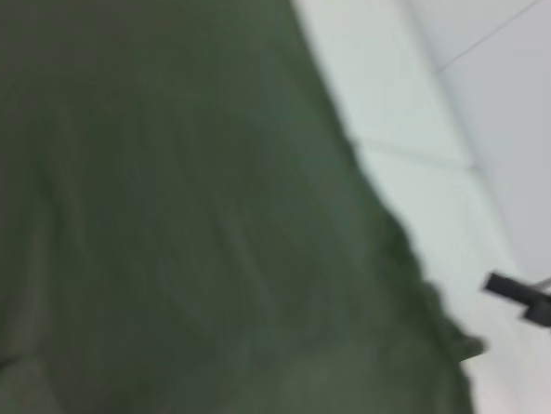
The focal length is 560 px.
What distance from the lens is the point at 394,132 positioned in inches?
26.71

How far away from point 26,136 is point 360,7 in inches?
22.51

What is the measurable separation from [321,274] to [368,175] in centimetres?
16.7

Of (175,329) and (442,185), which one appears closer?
(175,329)

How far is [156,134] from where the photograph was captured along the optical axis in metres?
0.381

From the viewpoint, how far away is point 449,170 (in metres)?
0.758

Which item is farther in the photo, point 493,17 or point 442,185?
point 493,17

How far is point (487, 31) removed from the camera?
0.926 m

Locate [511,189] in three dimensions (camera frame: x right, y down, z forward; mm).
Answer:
(364, -27, 887)

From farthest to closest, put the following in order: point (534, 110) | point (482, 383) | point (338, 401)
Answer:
1. point (534, 110)
2. point (482, 383)
3. point (338, 401)

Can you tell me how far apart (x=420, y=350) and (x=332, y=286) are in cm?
10.5

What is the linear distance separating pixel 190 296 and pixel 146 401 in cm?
7.0

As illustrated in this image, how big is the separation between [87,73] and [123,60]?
3.5 centimetres

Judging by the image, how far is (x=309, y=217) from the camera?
466 mm

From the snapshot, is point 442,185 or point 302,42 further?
point 442,185

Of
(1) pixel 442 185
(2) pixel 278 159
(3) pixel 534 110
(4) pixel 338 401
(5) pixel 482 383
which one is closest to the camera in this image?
(4) pixel 338 401

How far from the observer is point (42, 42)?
34.5 centimetres

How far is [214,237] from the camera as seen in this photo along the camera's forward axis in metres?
0.376

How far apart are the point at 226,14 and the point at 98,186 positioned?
249 millimetres

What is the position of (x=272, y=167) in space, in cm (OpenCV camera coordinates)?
(-0.2, -3.2, 45.9)

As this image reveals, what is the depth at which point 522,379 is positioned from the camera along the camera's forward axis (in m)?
0.629

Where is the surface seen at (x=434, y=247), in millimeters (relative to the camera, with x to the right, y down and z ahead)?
(172, 43, 617)

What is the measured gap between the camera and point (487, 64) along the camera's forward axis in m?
0.925
